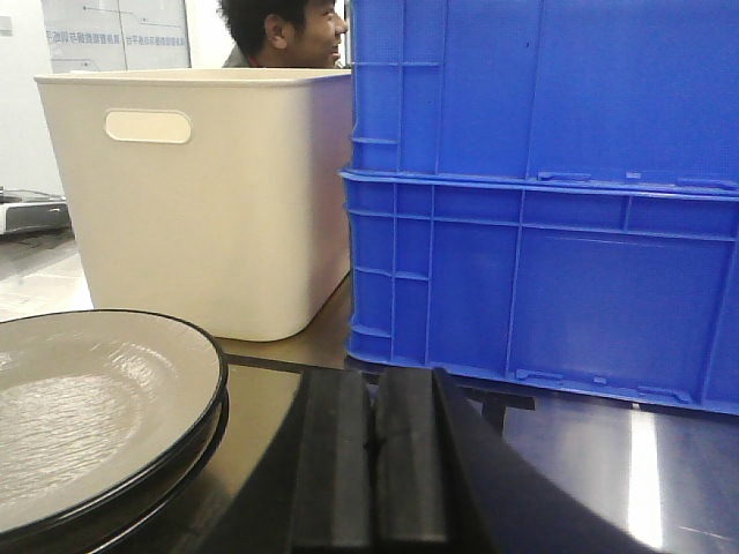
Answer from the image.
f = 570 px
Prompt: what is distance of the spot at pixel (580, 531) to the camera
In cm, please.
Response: Roughly 6.5 centimetres.

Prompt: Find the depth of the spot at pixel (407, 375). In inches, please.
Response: 4.3 inches, roughly.

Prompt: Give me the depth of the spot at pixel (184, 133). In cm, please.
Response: Looks like 46.2 centimetres.

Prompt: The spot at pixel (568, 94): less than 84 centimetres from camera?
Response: yes

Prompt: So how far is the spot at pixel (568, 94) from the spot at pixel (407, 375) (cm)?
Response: Looks like 33.8 centimetres.

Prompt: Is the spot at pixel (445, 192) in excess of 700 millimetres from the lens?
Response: no

